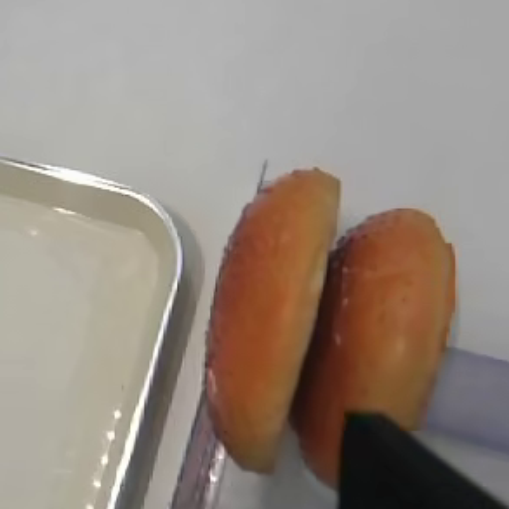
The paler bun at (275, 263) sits 23 cm from the camera.
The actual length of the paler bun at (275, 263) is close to 8 cm.
